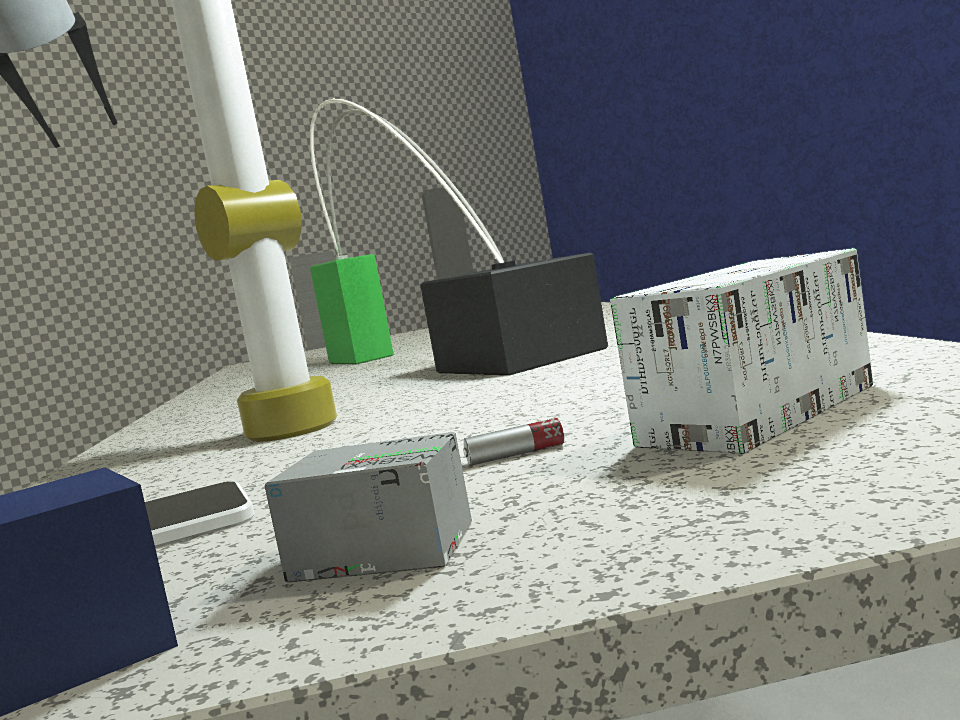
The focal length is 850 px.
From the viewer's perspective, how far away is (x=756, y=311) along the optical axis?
0.374 meters

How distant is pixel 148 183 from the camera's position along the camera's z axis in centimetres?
372.9

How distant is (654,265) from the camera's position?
4.450 m

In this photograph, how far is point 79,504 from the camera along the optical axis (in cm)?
25.1

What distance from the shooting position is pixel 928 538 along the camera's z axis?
0.246m

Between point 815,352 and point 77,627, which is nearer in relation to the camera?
point 77,627

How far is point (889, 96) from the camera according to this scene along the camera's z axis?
3.308 metres

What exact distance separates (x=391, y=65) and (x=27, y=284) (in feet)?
6.857

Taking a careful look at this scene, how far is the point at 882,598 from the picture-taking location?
24.0cm

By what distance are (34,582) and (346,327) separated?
813 millimetres

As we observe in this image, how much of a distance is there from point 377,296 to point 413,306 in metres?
3.460

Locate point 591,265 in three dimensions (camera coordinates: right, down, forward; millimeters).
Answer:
(100, -85, 767)

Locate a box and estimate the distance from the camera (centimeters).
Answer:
(742,351), 36.5 centimeters

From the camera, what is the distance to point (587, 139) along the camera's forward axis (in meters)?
4.640

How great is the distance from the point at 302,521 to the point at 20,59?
3.833 m

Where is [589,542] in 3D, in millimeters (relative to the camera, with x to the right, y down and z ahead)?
(38, 63, 292)

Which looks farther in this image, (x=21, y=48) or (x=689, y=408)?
(x=21, y=48)

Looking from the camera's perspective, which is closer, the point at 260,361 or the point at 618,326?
the point at 618,326
